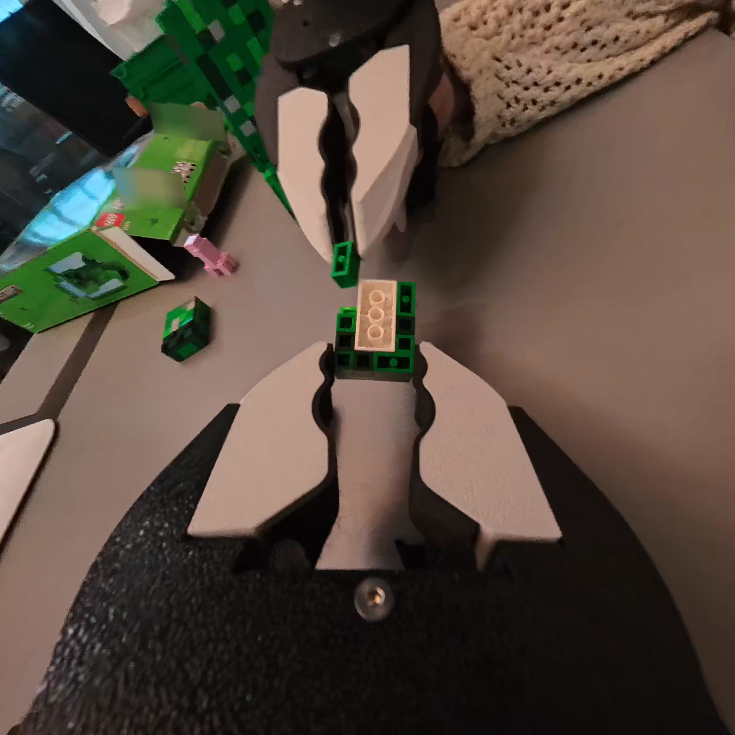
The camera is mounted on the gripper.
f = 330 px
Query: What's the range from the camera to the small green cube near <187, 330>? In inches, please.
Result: around 10.4 in
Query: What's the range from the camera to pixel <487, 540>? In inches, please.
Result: around 2.4 in
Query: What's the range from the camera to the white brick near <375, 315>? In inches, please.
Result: around 5.5 in
